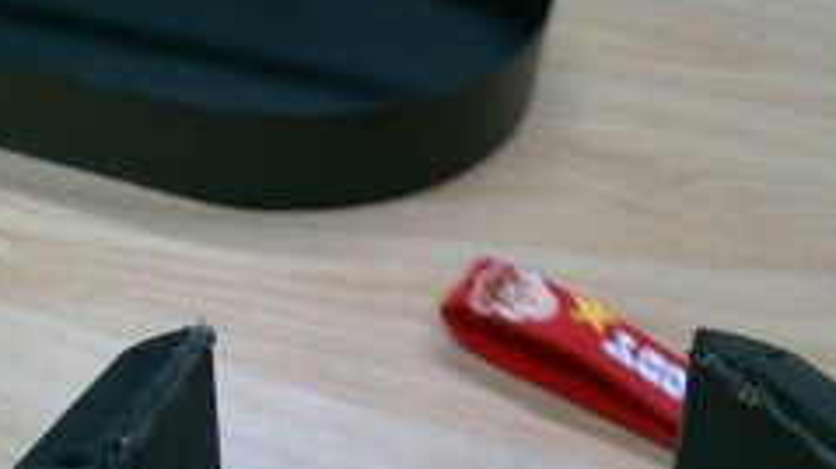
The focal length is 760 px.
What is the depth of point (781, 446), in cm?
7.7
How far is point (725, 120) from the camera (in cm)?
23.6
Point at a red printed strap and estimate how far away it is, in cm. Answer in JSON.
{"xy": [529, 327], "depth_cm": 15.7}
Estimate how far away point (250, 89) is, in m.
0.231
